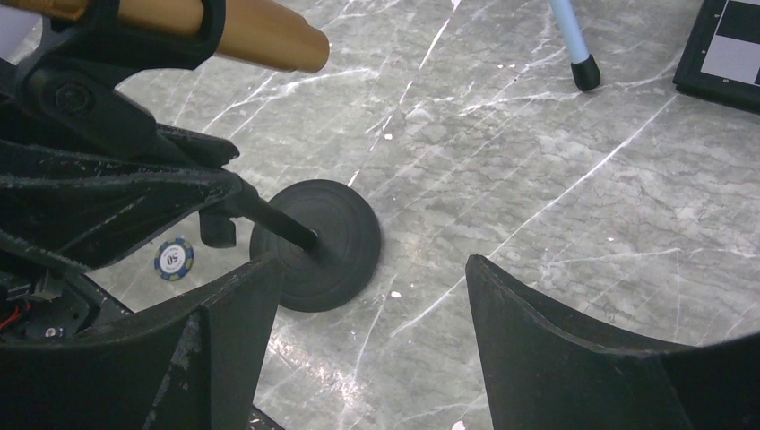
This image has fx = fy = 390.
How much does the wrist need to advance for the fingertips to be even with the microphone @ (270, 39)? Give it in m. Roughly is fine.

About 0.08 m, forward only.

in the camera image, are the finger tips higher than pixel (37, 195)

No.

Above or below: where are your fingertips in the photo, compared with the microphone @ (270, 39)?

The fingertips appear below the microphone @ (270, 39) in the photo.

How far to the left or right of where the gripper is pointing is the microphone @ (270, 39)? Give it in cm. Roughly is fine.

For the microphone @ (270, 39): 4 cm to the left.

